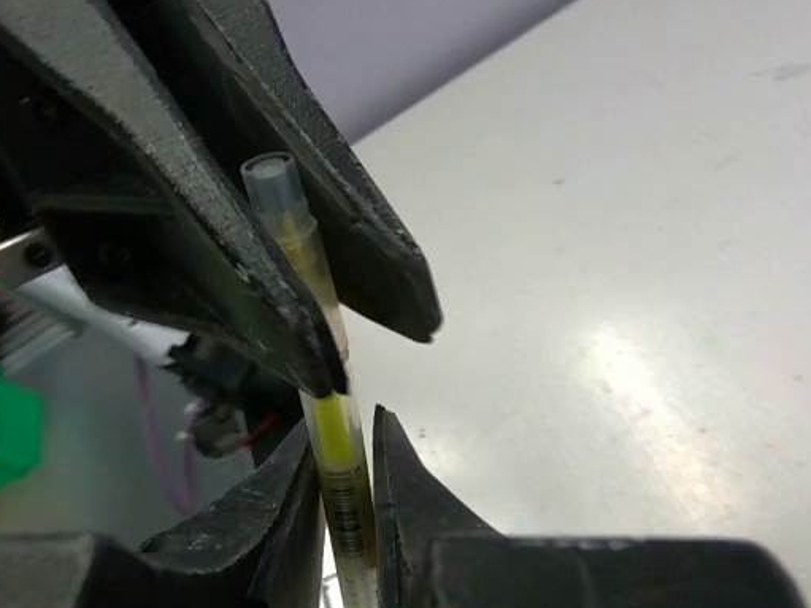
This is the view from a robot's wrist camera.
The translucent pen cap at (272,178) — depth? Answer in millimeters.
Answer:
85 mm.
